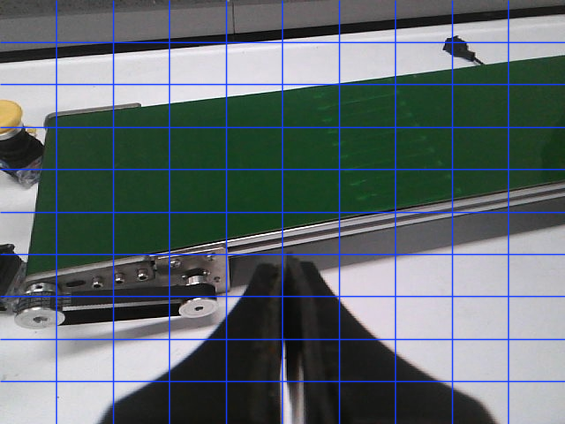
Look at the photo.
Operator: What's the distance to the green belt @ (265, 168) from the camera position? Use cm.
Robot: Maybe 34.2 cm.
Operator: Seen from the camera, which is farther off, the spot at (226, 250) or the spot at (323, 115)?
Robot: The spot at (323, 115), I'd say.
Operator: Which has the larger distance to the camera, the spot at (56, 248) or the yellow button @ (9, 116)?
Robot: Looks like the yellow button @ (9, 116).
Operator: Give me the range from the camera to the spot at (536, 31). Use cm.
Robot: 60.6 cm.
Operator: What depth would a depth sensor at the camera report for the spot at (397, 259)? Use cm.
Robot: Close to 37.6 cm.
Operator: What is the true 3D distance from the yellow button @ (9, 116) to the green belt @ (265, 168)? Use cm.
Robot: It comes to 22.0 cm.
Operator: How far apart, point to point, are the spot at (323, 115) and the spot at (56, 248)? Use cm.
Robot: It's about 23.2 cm.
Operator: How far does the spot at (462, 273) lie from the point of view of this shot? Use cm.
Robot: 37.0 cm or so.
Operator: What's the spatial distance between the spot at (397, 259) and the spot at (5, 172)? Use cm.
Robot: It comes to 36.2 cm.
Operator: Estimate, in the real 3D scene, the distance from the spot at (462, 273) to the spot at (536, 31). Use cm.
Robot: About 42.4 cm, straight-line.
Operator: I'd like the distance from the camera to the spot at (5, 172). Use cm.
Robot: About 40.0 cm from the camera.
